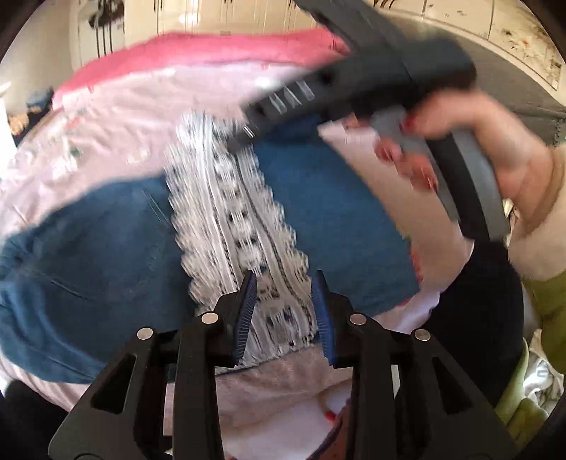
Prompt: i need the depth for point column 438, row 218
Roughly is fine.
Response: approximately 22 centimetres

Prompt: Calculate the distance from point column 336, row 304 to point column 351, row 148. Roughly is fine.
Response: approximately 25 centimetres

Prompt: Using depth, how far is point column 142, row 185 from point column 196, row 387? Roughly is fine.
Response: approximately 18 centimetres

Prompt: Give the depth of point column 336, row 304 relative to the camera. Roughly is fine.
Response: approximately 9 centimetres

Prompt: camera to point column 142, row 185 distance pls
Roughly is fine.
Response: approximately 17 centimetres

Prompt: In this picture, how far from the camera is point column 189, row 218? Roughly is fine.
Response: approximately 15 centimetres

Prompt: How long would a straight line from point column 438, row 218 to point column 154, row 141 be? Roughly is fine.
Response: approximately 39 centimetres

